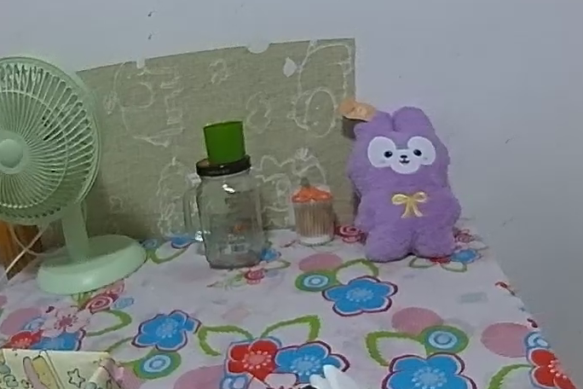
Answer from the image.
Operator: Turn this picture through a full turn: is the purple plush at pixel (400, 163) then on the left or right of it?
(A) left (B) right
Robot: B
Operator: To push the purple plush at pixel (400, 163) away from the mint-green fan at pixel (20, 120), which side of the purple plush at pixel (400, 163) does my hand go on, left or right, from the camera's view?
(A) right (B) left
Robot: B
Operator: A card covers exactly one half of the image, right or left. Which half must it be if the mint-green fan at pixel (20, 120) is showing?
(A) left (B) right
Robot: B
